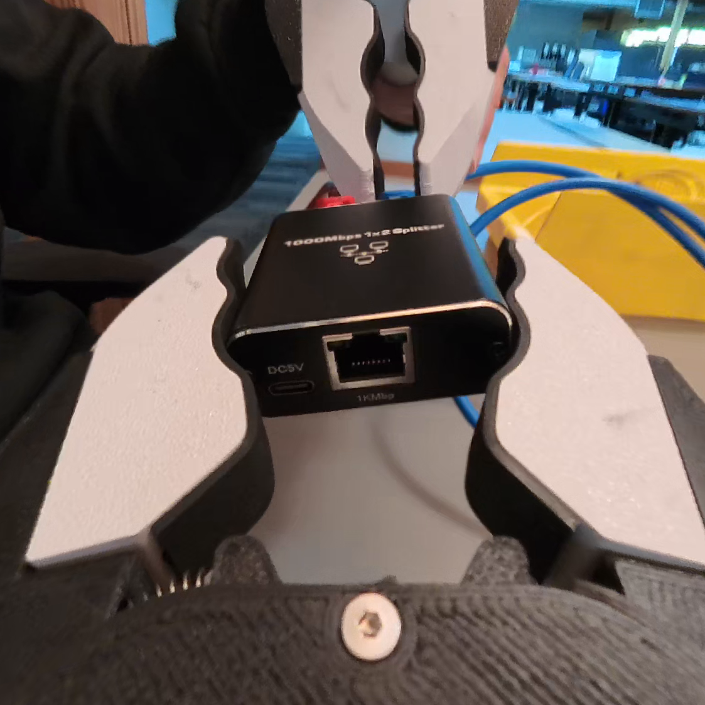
[INFO] nearest pick (the surface at (35, 415), the surface at (675, 361)): The surface at (35, 415)
[INFO] closer to camera (the surface at (81, 76) vs the surface at (89, 698)): The surface at (89, 698)
[INFO] the surface at (299, 484) behind the surface at (226, 608) (depth): 7.2 inches
[INFO] the surface at (299, 484) distance from the surface at (89, 698): 7.4 inches
[INFO] true distance the surface at (35, 415) to the surface at (81, 76): 13.1 inches
[INFO] the surface at (144, 597) z distance from camera: 2.7 inches
